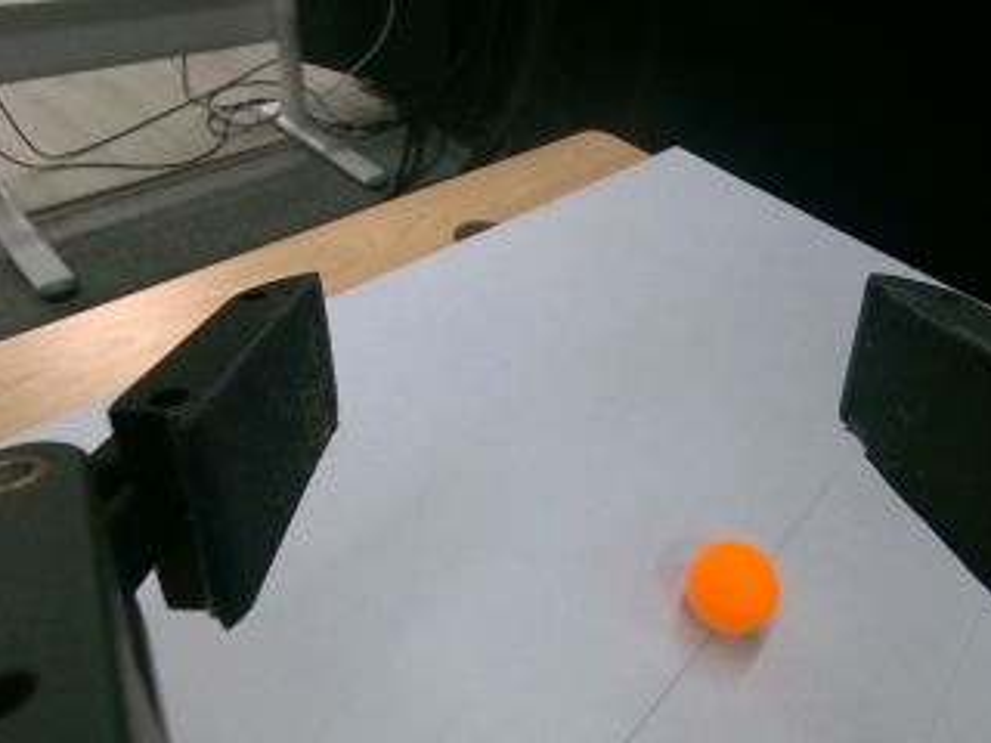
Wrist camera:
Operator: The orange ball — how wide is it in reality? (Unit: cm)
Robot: 3.9
